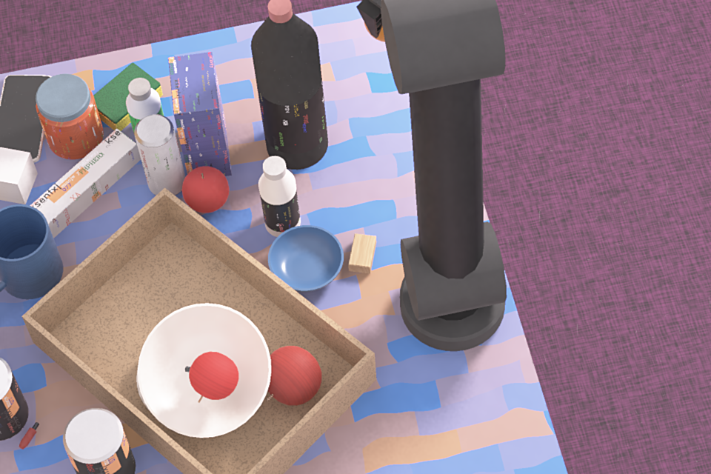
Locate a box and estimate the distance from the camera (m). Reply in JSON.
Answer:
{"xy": [199, 112], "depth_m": 2.287}

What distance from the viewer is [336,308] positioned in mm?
2311

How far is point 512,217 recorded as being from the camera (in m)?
3.23

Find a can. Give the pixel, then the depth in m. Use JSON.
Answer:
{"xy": [160, 154], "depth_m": 2.316}

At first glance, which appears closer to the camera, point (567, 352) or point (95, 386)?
point (95, 386)

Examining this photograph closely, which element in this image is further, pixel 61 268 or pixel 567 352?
pixel 567 352

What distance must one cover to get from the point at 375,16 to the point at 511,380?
501mm

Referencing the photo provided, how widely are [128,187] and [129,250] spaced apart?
0.398 ft

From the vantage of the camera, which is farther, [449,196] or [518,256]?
[518,256]

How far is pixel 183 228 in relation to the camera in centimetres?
237.1

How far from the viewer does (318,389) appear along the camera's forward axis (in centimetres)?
221.0

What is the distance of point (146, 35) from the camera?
3484 mm

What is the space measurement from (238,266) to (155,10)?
4.343 feet

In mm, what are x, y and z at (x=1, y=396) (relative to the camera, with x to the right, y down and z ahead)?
(-439, 198, 2145)

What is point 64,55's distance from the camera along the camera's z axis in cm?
346.7

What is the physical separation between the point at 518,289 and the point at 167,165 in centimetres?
99.6

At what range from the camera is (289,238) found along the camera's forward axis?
2.35 meters

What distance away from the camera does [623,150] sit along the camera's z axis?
129.68 inches

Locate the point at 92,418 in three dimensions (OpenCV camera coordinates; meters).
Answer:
(-0.322, 0.222, 2.122)
